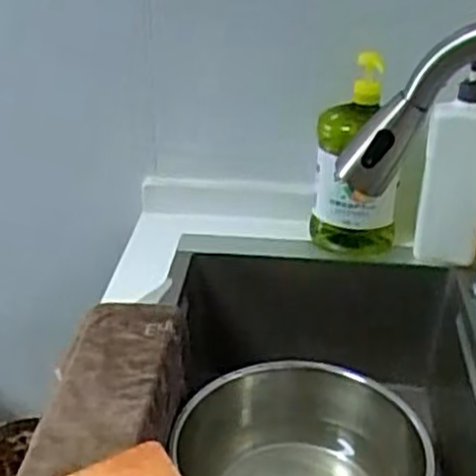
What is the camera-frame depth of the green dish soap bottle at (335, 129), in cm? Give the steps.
Edges: (364, 49), (349, 255)
Actual size across the line of sight ~ 27.6 cm
Apparent size = sqrt((364 - 349)**2 + (255 - 49)**2) = 207 px
Focal length ~ 750 px
Distance from the camera = focal length * actual size / apparent size = 750 * 27.6 / 207 = 100.0 cm
